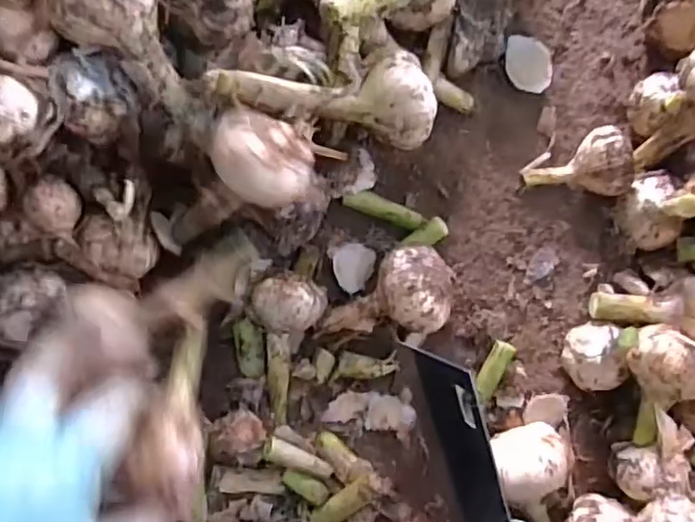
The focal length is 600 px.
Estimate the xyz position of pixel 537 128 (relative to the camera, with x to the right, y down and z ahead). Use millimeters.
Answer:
(139, -96, 434)

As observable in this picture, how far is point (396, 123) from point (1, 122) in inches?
8.13

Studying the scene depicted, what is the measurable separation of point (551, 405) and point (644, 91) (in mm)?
229

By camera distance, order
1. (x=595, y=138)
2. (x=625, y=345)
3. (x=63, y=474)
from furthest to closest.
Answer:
(x=595, y=138)
(x=625, y=345)
(x=63, y=474)

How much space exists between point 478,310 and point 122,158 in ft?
0.81

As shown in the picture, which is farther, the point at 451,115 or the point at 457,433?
the point at 451,115

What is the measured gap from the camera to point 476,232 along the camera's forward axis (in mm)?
424

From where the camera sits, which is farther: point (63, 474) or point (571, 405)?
point (571, 405)

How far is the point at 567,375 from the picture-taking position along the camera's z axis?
410 mm

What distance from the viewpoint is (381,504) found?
0.39 meters

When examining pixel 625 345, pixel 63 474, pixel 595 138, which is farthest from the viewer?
pixel 595 138

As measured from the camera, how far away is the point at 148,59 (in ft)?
1.12

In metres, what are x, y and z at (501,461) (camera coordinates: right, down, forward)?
(0.098, 0.127, 0.366)

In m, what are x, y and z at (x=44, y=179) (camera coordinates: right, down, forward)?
(-0.170, -0.046, 0.363)

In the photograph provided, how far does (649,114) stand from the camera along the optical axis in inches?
16.12

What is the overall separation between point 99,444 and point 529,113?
1.149 feet

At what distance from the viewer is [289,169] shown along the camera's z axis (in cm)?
33.0

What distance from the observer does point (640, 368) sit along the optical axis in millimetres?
359

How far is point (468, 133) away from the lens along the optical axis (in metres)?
0.43

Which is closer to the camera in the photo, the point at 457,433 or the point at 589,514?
the point at 457,433

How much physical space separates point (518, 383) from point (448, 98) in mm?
205

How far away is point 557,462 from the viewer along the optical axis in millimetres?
358

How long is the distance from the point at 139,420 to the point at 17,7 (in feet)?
0.70
